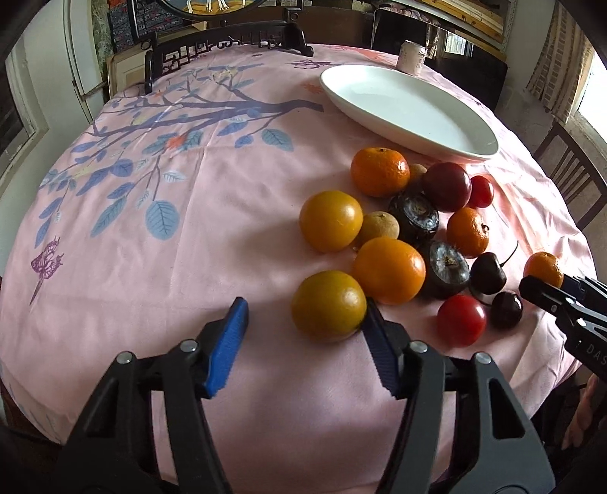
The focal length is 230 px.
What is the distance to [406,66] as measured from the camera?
0.409m

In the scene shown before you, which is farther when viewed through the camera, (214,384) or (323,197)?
(323,197)

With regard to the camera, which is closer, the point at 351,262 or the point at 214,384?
the point at 214,384

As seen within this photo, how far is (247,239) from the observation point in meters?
0.148

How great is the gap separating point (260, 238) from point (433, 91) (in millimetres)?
386

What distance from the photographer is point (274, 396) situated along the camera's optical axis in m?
0.096

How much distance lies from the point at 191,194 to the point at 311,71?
320mm

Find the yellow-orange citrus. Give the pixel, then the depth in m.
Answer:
(328,306), 0.097 m

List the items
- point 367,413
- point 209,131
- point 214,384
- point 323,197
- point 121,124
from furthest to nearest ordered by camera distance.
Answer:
point 121,124, point 209,131, point 323,197, point 367,413, point 214,384

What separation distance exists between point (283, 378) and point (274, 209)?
0.110m

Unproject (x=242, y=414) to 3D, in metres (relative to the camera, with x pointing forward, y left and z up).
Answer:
(0.089, 0.030, -0.085)

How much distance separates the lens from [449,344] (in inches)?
4.21

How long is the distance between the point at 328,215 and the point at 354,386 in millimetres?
93

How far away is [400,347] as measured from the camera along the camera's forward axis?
7.4cm

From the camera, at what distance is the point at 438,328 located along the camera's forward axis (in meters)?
0.112

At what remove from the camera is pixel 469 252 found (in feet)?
0.442

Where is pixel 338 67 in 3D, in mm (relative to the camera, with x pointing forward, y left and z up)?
(274, -52, 258)

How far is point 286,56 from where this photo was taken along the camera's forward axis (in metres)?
0.403
